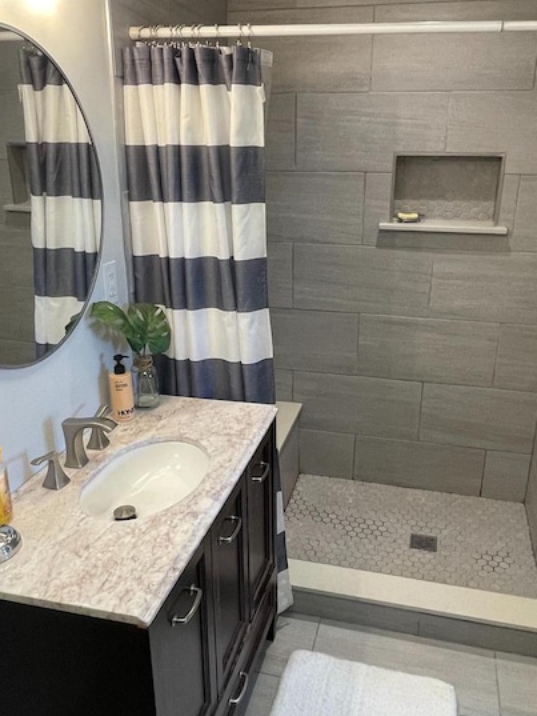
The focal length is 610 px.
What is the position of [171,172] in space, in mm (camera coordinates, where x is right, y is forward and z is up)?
(-293, 1862, 557)

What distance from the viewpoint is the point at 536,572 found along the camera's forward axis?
2.46 metres

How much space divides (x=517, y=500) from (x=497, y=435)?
355 millimetres

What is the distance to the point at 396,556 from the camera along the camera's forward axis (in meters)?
2.55

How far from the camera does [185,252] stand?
1.94 metres

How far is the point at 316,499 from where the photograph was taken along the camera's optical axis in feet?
9.71

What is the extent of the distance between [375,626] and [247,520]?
87cm

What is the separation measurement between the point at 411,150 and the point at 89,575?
2130 millimetres

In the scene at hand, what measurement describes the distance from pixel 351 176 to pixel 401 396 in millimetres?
1047

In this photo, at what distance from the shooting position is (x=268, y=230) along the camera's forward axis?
2.87 meters

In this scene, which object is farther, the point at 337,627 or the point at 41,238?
the point at 337,627

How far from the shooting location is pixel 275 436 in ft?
6.54

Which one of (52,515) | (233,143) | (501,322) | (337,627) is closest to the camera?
(52,515)

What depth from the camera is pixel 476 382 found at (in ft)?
9.24

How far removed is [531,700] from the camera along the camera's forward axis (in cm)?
199

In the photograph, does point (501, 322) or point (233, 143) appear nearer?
point (233, 143)

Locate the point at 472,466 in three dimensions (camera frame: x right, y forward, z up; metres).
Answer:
(0.99, 2.94, -0.52)

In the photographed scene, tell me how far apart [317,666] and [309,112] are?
220 centimetres

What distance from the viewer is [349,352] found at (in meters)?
2.93

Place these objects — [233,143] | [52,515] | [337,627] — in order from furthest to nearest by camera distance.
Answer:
[337,627] → [233,143] → [52,515]

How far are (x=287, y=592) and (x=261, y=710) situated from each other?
16.3 inches

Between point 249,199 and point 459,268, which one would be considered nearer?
point 249,199

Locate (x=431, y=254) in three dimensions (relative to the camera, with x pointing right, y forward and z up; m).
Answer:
(0.72, 2.71, 0.46)
